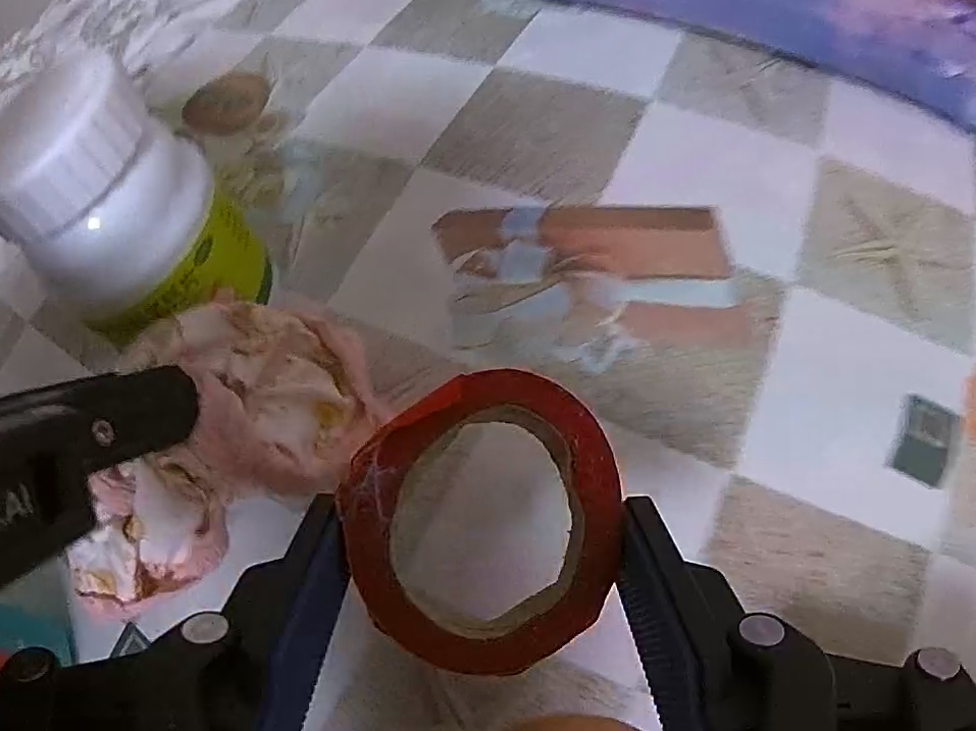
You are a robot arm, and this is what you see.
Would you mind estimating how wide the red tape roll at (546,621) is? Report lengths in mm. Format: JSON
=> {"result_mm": 54}
